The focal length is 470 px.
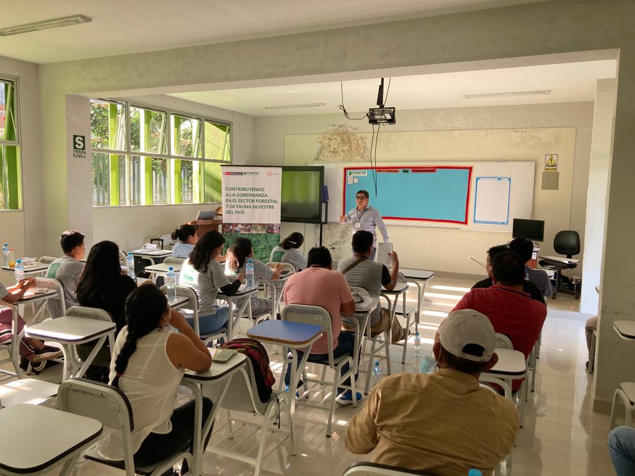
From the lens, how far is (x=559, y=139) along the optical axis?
795 cm

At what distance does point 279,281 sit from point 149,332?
3027 millimetres

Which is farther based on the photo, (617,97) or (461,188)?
(461,188)

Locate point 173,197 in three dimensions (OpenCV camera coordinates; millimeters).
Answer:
(-2732, -773, 8945)

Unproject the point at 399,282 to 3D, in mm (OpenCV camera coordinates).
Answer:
(796, 439, 4590)

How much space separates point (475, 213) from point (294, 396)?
6530mm

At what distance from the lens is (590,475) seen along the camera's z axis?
8.80 ft

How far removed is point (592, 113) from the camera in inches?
307

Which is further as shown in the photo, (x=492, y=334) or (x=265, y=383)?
(x=265, y=383)

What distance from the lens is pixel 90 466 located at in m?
2.65

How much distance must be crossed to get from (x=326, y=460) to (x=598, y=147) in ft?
16.7

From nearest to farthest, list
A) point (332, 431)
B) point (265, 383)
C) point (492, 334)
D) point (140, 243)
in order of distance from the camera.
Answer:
point (492, 334) < point (265, 383) < point (332, 431) < point (140, 243)

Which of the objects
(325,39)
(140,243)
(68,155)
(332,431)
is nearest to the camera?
(332,431)

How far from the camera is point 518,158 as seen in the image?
27.2 ft

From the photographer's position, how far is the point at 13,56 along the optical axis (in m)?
5.77

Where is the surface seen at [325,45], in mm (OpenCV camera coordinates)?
(78, -1791, 4371)

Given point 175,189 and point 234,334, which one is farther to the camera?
point 175,189

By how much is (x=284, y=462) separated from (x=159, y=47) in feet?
14.5

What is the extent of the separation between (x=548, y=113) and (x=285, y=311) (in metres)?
6.97

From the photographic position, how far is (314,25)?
425 centimetres

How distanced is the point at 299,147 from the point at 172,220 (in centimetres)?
319

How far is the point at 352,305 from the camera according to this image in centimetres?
319

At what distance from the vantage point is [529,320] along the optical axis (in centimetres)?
268
